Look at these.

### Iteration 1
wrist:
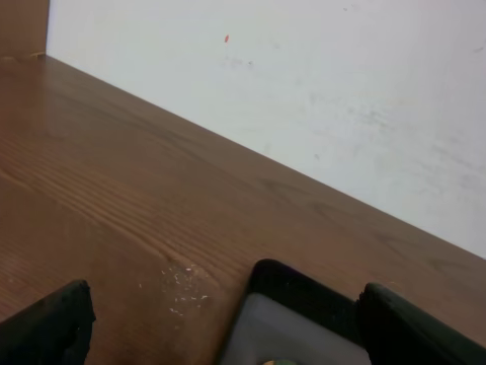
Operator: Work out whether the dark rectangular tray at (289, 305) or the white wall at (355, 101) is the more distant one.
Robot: The white wall

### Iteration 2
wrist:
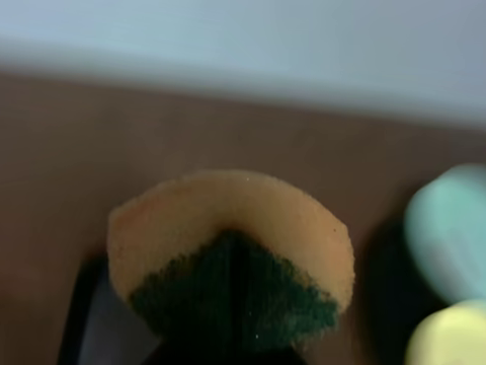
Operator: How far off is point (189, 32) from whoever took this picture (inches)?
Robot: ~18.7 inches
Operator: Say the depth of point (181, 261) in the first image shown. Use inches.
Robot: ~13.1 inches

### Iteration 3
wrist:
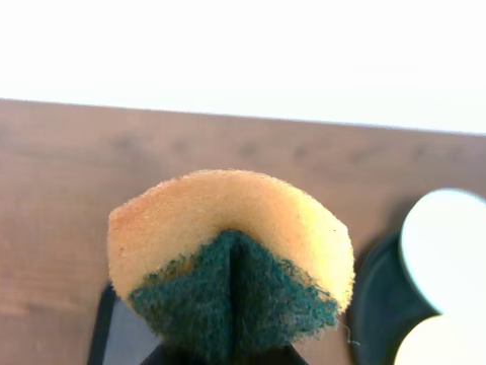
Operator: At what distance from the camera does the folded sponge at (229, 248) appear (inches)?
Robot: ~2.5 inches
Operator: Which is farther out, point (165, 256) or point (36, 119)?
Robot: Point (36, 119)
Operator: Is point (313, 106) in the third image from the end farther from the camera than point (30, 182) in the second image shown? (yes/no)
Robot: Yes
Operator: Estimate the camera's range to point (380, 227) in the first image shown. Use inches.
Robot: ~22.1 inches
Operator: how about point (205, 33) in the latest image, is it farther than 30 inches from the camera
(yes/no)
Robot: No
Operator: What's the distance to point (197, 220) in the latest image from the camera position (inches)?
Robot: ~2.5 inches
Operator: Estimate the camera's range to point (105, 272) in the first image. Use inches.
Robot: ~11.3 inches
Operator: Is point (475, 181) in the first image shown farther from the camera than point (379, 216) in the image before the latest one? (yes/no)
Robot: Yes
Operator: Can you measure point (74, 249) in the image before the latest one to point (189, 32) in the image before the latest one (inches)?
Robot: ~13.3 inches
